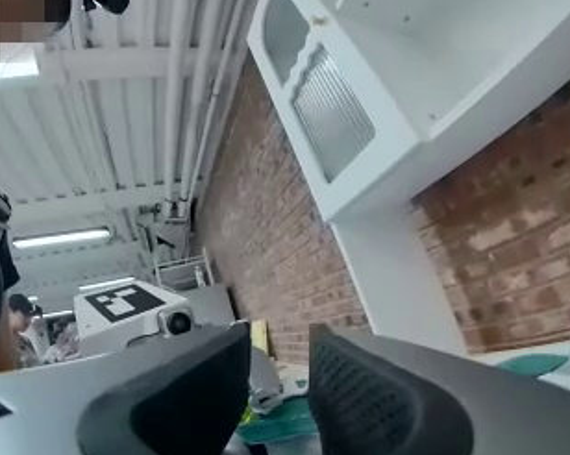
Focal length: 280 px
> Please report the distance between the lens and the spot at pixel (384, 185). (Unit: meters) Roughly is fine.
0.49
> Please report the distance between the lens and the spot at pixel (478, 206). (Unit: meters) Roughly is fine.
0.60
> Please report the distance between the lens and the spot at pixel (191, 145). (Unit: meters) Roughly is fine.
2.17
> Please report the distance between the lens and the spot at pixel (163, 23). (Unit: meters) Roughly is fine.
1.45
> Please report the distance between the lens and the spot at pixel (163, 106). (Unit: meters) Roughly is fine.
2.15
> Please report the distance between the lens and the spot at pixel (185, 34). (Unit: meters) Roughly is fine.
1.24
